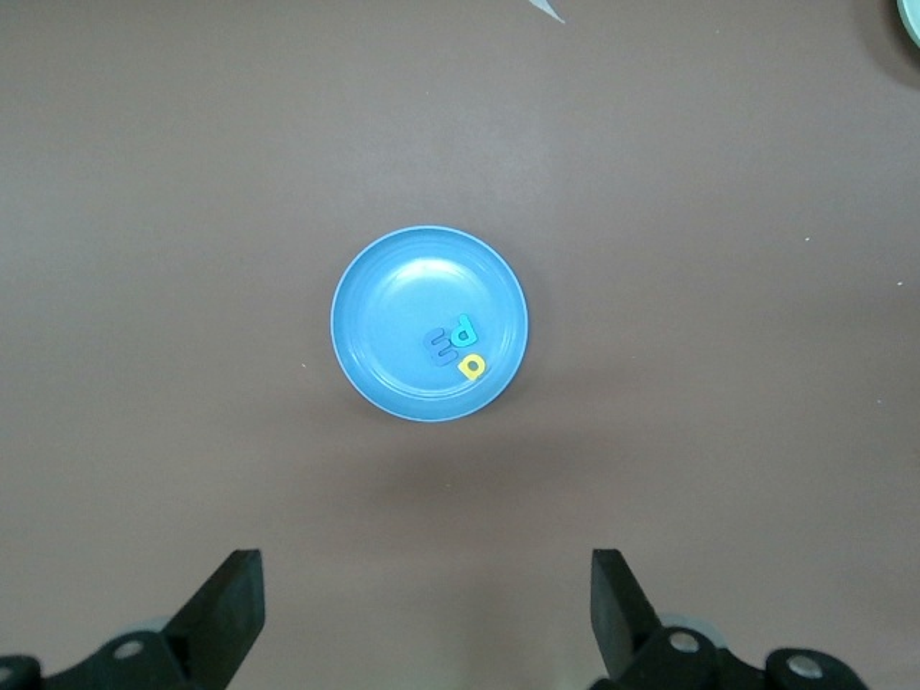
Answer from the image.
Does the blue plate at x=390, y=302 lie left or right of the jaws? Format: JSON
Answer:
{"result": "left"}
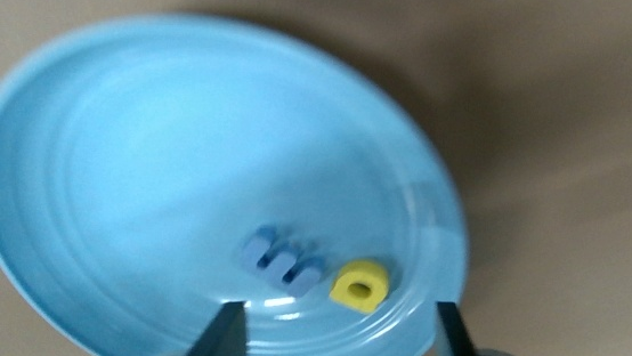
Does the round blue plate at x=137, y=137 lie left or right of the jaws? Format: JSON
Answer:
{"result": "left"}
